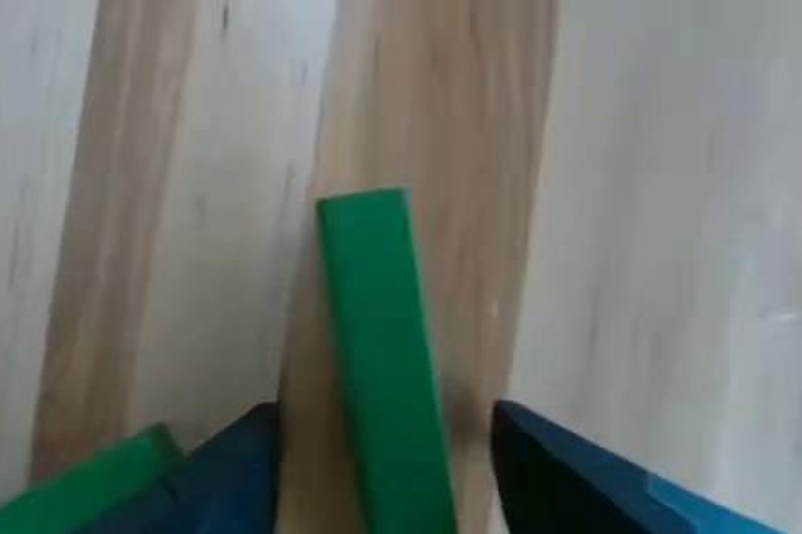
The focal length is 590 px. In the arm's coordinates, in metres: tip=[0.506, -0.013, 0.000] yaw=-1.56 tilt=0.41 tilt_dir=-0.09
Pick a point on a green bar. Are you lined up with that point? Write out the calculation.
Green bar: at (378, 361)
Spot straight below the gripper: (393, 427)
Error right in the picture ≈ -0.005 m
Error up in the picture ≈ 0.013 m
Picture right, in the arm's axes = (cos(yaw), sin(yaw)) = (cos(-1.56), sin(-1.56)) = (0.011, -1.000)
Picture up, in the arm's axes = (-sin(yaw), cos(yaw)) = (1.000, 0.011)
Move = error right × picture right + error up × picture up = -0.005 × (0.011, -1.000) + 0.013 × (1.000, 0.011) = (0.013, 0.005) m
Goal = tip + move = (0.506, -0.013) + (0.013, 0.005) = (0.519, -0.008) m
Length of the move = √(0.013² + 0.005²) = 0.014 m
Lined up (within 0.02 m)? 0.014 < 0.02, so yes
